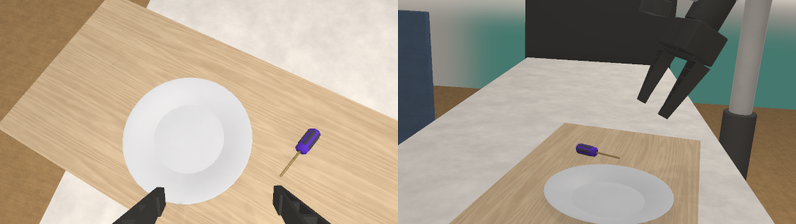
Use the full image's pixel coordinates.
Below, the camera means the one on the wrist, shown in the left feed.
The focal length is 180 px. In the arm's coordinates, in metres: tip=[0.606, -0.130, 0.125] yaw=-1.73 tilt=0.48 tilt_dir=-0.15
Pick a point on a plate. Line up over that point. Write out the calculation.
Plate: pixel (187, 140)
Spot straight below the gripper: (219, 188)
Gap right in the picture ≈ -0.050 m
Gap up in the picture ≈ 0.074 m
Picture right, in the arm's axes = (cos(yaw), sin(yaw)) = (cos(-1.73), sin(-1.73)) = (-0.159, -0.987)
Picture up, in the arm's axes = (-sin(yaw), cos(yaw)) = (0.987, -0.159)
Move = gap right × picture right + gap up × picture up = -0.050 × (-0.159, -0.987) + 0.074 × (0.987, -0.159) = (0.081, 0.038) m
New position = tip + move = (0.606, -0.130) + (0.081, 0.038) = (0.687, -0.092) m
Distance to move = √(0.081² + 0.038²) = 0.089 m
Lined up already (within 0.02 m)? 0.089 ≥ 0.02, so no
